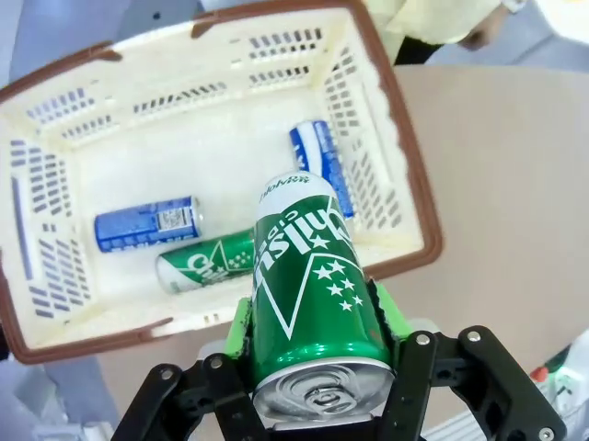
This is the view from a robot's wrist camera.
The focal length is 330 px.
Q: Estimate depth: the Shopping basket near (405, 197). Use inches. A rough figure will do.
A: 11
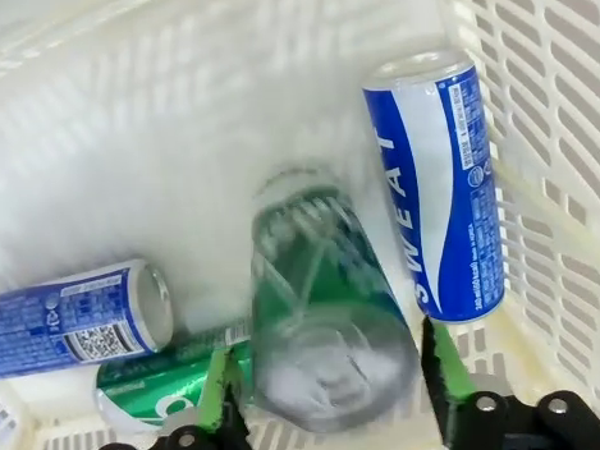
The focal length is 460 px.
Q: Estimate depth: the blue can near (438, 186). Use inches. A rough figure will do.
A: 8
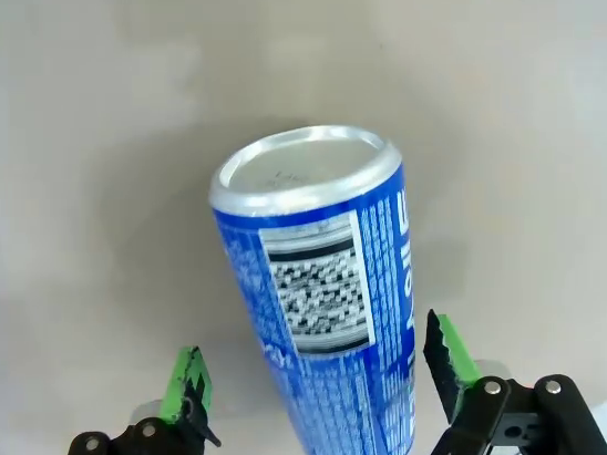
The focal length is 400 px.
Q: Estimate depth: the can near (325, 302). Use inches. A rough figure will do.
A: 4
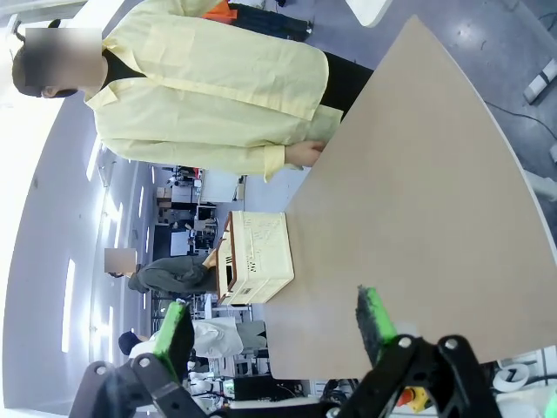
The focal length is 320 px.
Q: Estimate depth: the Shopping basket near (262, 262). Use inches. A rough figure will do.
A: 37
